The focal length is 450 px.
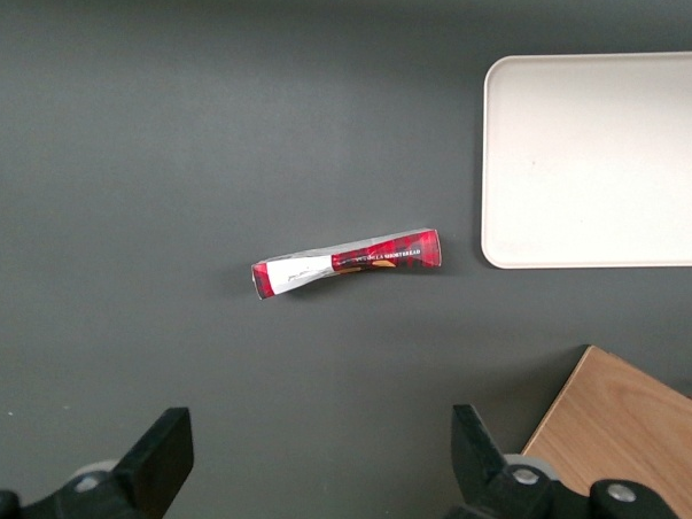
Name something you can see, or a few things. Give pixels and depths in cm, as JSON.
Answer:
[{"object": "red cookie box", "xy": [348, 262], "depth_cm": 48.8}, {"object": "tray", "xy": [600, 159], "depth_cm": 56.6}, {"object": "wooden two-drawer cabinet", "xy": [629, 440], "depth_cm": 46.1}]

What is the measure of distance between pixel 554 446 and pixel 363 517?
0.971 ft

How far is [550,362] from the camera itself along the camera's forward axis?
1.991 ft

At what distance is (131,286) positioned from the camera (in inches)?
24.34

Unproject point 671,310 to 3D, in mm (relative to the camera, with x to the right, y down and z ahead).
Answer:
(439, 69, 590)

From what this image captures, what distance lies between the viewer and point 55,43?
0.580 m

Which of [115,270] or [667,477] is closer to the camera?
[667,477]

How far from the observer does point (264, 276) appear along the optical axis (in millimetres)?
501

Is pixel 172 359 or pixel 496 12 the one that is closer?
pixel 496 12

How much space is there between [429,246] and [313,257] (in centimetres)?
12.9

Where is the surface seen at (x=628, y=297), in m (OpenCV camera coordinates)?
(0.380, 0.052, 0.590)

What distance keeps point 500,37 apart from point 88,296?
25.49 inches

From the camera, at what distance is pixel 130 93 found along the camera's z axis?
1.918 ft

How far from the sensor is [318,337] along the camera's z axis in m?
0.616

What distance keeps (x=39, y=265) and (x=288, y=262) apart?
1.252 feet

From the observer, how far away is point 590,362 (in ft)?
1.894

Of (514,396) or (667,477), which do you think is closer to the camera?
(667,477)

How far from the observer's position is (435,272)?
1.960 ft
